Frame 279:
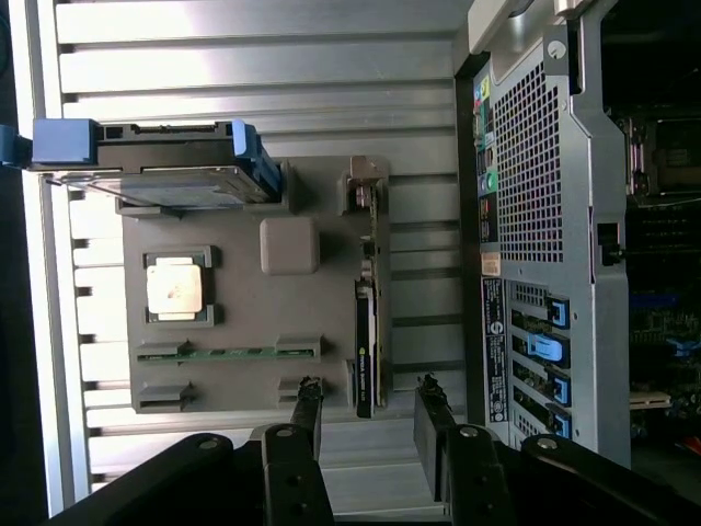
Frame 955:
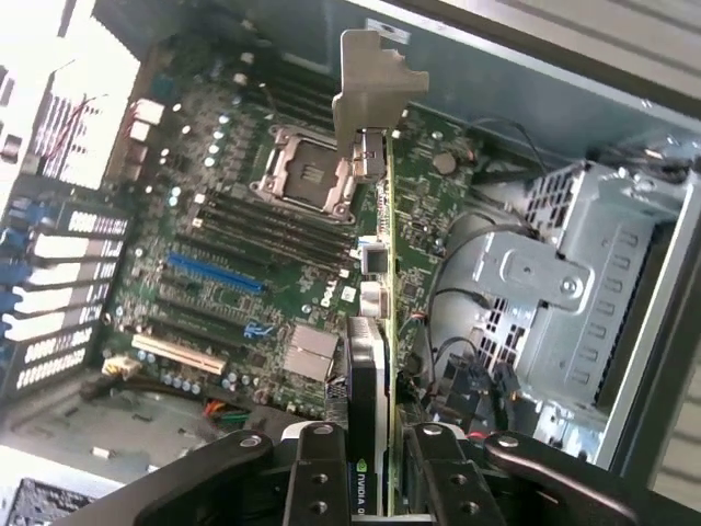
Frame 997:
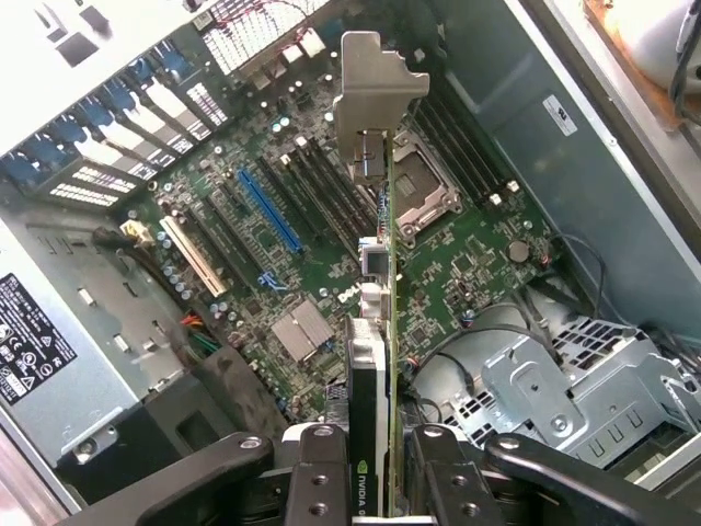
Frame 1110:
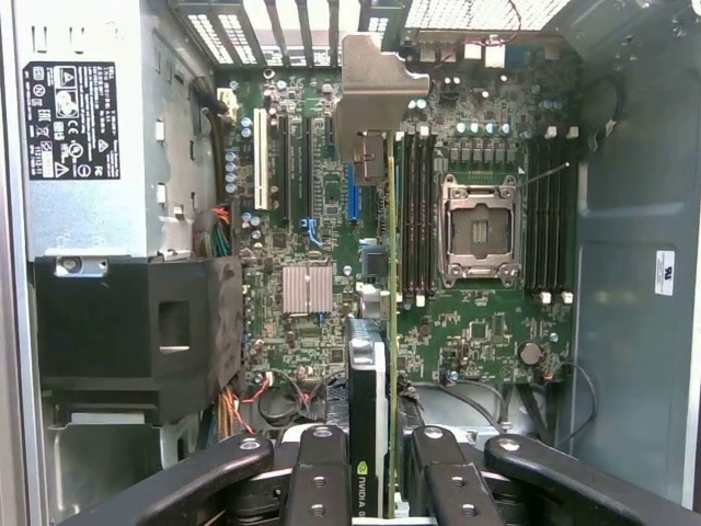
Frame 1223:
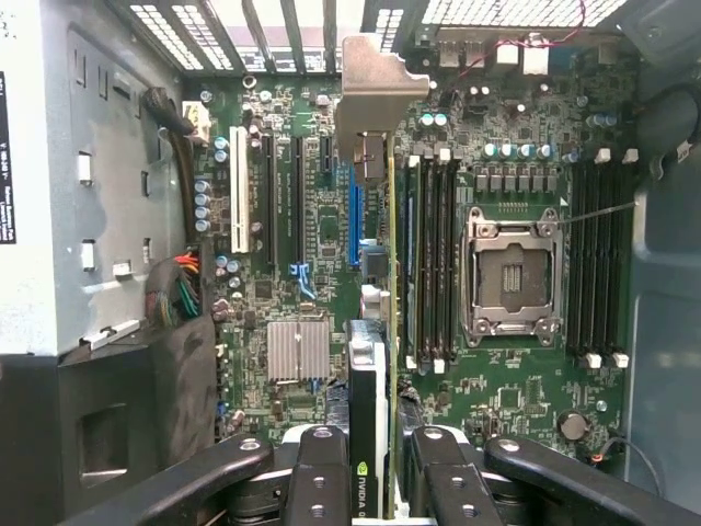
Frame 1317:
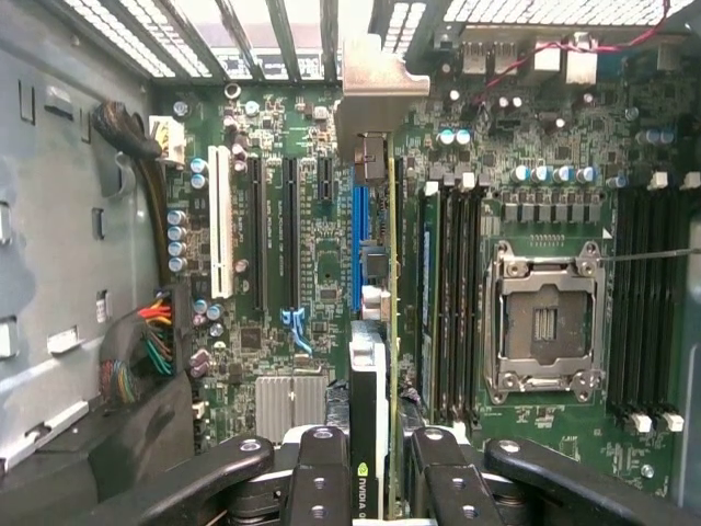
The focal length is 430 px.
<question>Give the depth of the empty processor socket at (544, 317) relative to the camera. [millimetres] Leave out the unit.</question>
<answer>267</answer>
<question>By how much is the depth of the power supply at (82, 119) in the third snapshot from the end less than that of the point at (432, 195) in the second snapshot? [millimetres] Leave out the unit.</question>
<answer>171</answer>
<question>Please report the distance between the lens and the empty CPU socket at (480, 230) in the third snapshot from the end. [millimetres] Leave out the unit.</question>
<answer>393</answer>
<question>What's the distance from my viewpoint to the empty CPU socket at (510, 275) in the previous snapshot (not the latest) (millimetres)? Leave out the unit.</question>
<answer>316</answer>
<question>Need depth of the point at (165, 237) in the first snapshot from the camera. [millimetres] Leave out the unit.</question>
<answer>350</answer>
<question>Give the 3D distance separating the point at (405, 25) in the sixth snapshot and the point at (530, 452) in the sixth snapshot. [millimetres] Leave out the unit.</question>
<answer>163</answer>
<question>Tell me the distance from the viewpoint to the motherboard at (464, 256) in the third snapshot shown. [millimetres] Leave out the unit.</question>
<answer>409</answer>
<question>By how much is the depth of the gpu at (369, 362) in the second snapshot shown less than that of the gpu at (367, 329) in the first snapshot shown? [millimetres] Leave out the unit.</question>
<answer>153</answer>
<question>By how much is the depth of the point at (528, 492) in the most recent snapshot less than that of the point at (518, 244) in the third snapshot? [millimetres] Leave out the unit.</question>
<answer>314</answer>
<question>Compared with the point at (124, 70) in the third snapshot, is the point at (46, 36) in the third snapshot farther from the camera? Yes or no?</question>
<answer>yes</answer>
